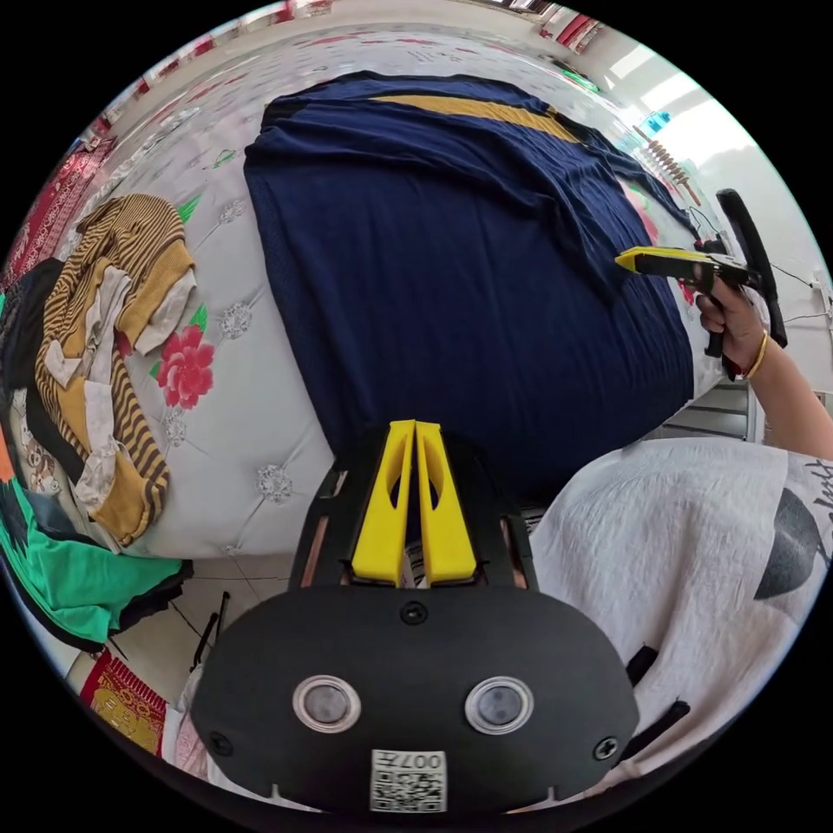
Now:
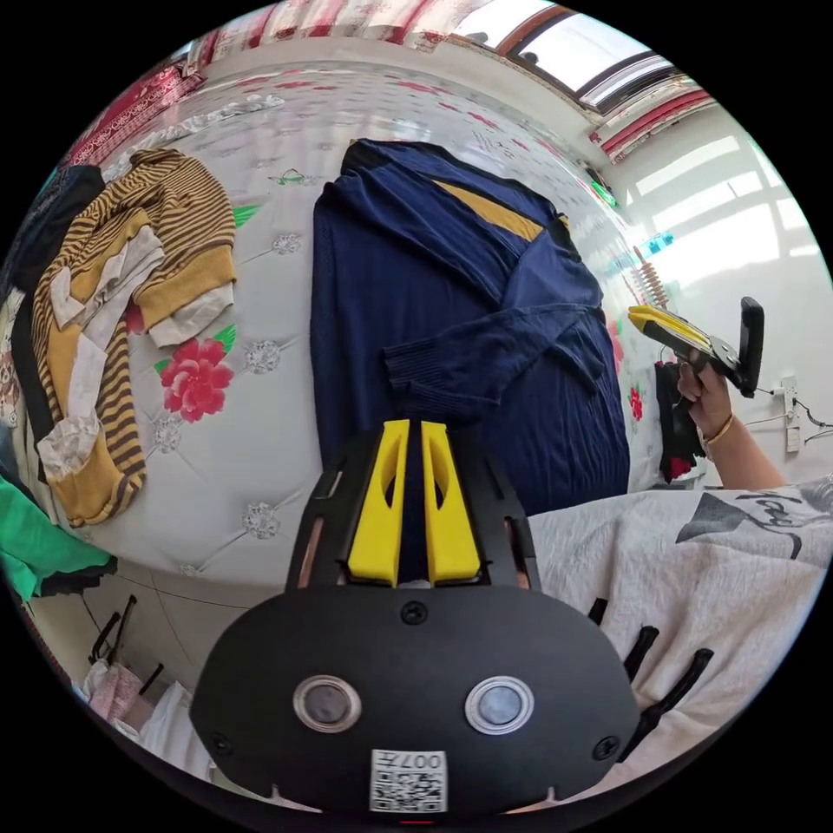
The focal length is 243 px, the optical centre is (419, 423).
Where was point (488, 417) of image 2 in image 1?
[504, 309]
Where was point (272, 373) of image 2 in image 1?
[248, 332]
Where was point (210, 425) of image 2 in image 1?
[206, 405]
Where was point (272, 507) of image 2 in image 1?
[279, 467]
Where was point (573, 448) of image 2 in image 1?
[622, 335]
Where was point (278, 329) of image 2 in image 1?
[242, 289]
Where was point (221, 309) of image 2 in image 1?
[187, 295]
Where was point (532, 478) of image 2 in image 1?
[577, 377]
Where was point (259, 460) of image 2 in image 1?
[255, 423]
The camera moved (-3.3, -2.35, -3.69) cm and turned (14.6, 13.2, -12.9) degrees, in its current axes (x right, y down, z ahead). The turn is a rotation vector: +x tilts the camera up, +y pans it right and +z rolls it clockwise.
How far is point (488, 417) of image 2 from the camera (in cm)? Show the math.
In image 1: (504, 309)
Lens distortion: too large to triangulate
Estimated depth ≈ 23.8 cm
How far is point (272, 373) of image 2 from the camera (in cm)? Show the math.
In image 1: (248, 332)
Lens distortion: too large to triangulate
Estimated depth ≈ 17.2 cm
